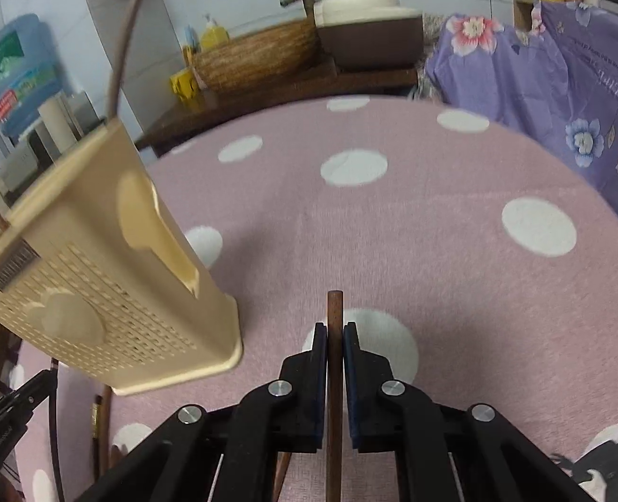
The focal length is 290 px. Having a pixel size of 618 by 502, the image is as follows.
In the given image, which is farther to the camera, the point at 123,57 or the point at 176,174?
the point at 176,174

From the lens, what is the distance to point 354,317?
18.5 centimetres

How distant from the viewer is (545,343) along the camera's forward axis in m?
0.130

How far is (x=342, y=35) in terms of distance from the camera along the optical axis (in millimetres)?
475

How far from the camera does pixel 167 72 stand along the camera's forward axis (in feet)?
2.745

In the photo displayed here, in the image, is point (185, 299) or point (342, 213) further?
point (342, 213)

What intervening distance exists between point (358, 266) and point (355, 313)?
3.9cm

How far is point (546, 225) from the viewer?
18.3cm

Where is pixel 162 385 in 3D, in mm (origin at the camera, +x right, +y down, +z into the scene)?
(-112, 98, 182)

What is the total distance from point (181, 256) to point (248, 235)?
11.3 centimetres

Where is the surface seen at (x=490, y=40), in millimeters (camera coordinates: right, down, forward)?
(366, -449, 400)

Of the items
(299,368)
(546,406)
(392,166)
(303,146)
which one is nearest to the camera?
(299,368)

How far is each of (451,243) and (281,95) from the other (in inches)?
22.09

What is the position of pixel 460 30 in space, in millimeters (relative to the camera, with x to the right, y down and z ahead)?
(319, -493, 441)

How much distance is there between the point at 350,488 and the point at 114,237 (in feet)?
0.537

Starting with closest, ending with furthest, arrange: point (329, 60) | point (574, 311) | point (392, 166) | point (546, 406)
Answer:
point (546, 406) → point (574, 311) → point (392, 166) → point (329, 60)

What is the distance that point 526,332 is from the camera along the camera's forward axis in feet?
0.459

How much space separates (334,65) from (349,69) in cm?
11.3

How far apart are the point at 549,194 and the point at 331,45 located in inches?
20.91

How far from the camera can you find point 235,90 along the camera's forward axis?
26.31 inches

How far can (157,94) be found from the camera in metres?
0.808

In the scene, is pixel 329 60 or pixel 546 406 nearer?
pixel 546 406

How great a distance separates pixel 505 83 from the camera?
17.13 inches
